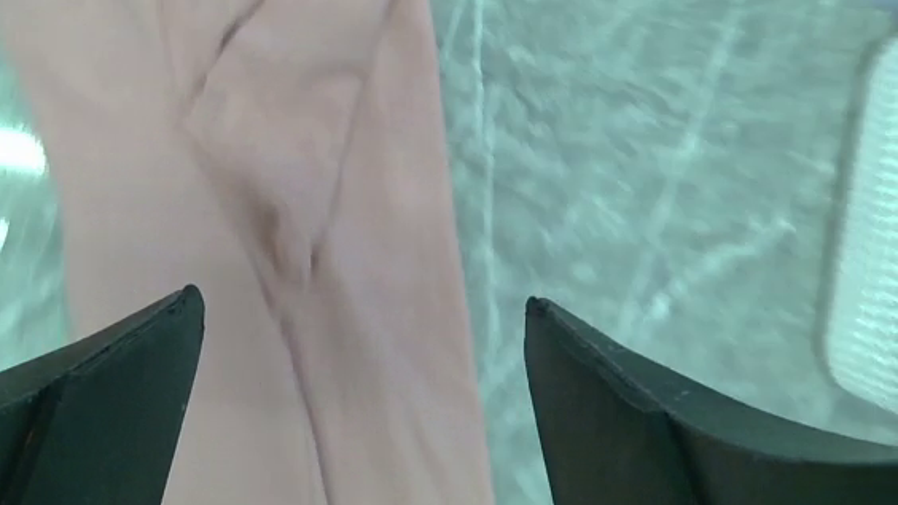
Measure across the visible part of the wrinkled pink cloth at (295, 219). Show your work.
True size ≈ 20.4 cm
Edge pixels: (66, 248), (450, 200)
Apparent size = √((450 - 66)² + (248 - 200)²) = 387 px
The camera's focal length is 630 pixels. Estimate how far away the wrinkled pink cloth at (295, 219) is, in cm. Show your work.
Distance = focal length × true size / apparent size = 630 × 20.4 / 387 = 33.2 cm
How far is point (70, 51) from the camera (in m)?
0.283
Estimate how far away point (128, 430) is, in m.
0.108
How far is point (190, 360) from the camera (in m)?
0.142
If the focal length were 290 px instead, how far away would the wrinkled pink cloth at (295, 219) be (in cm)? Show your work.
Distance = focal length × true size / apparent size = 290 × 20.4 / 387 = 15.3 cm
